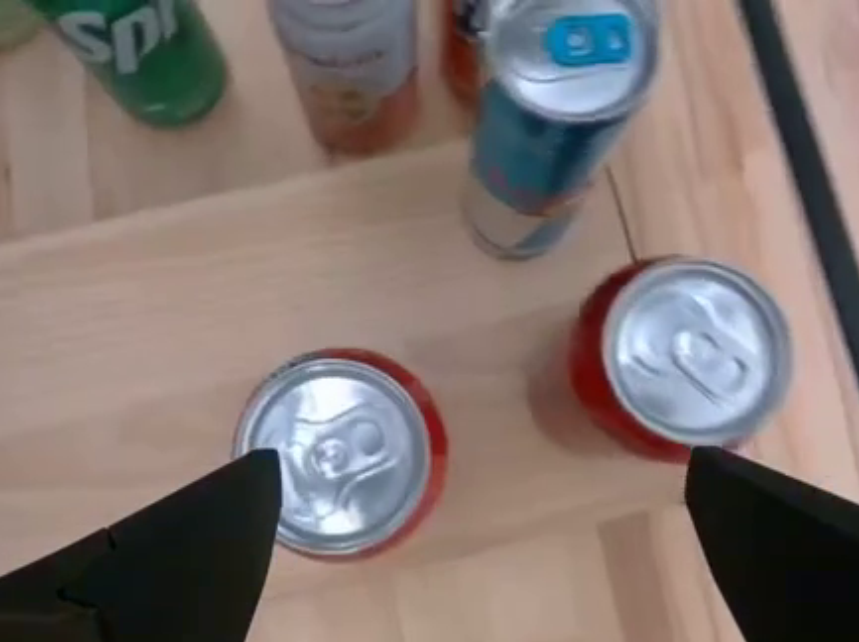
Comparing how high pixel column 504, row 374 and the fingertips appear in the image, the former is higher.
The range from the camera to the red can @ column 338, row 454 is 18.2 cm.
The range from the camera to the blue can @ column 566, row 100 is 18.5 cm.
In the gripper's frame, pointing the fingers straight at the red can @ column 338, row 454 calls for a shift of 3.7 cm left and 3.3 cm down.
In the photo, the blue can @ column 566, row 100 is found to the right of the gripper.
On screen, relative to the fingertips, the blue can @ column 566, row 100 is higher.
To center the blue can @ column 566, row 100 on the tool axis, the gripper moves 2.8 cm right and 6.1 cm up.
